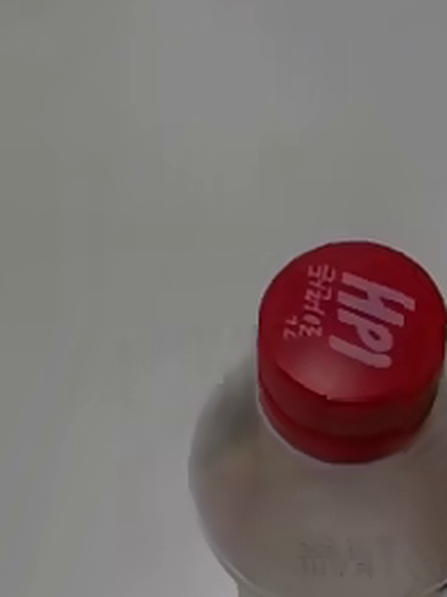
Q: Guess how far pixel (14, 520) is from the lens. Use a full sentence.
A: The camera is separated from pixel (14, 520) by 35.1 cm.
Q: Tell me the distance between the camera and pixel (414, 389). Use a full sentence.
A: The range from the camera to pixel (414, 389) is 13.7 cm.
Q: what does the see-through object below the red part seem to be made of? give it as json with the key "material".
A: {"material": "plastic"}
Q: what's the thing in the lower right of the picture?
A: it's a clear bottle with a red cap.
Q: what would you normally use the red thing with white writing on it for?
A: it's used to close something up so what's inside doesn't spill.
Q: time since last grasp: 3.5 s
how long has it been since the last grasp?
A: it's been 3.5 seconds since the last grasp.
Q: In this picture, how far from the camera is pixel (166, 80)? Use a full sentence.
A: Judging by eye, pixel (166, 80) is 45.9 cm from the camera.
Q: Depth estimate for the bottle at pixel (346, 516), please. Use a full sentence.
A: The range from the camera to the bottle at pixel (346, 516) is 16.3 cm.
